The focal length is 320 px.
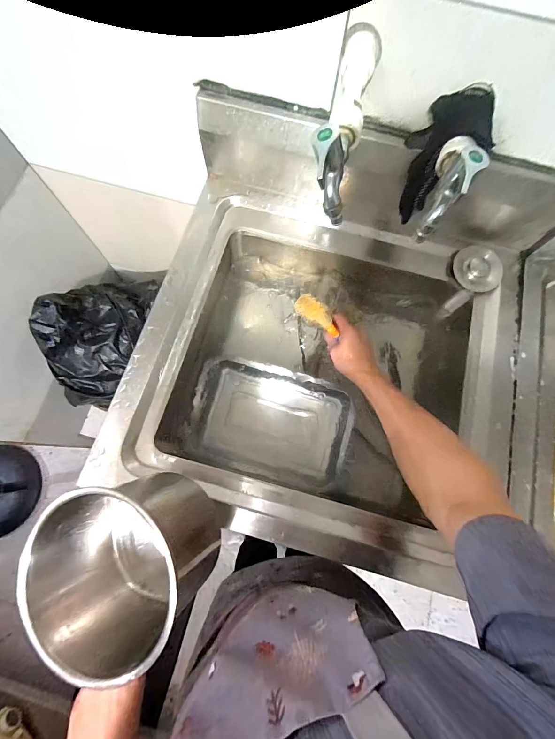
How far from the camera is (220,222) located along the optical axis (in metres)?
0.578

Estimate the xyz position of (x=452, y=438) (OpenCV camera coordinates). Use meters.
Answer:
(0.220, 0.087, 0.398)

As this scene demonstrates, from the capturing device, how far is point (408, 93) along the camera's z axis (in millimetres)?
414

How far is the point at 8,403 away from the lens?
35.50 inches

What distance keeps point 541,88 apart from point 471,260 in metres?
0.228

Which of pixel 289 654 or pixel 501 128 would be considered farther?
pixel 501 128

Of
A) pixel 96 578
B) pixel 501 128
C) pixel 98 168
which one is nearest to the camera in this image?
pixel 96 578

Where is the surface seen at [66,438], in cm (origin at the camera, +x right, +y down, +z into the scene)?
(-70.4, 23.1, 105.8)

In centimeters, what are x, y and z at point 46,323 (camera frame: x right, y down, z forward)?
(-57.0, -11.4, 78.0)

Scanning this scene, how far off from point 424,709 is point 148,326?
51.0 cm

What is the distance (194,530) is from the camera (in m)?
0.368

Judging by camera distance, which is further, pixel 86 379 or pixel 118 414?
pixel 86 379

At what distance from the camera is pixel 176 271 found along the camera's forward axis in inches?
21.41

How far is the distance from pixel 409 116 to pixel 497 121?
11.0 centimetres

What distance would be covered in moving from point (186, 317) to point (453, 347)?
47.4cm

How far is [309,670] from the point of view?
0.856ft

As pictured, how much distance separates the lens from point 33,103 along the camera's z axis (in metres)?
0.717

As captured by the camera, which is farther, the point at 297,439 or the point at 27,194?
the point at 27,194

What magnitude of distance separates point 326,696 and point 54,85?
1163 millimetres

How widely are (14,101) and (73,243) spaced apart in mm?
344

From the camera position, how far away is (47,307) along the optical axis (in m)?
0.778

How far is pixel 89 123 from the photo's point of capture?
82.0cm

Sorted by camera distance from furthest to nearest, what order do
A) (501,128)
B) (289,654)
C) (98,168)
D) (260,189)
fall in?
(98,168), (260,189), (501,128), (289,654)
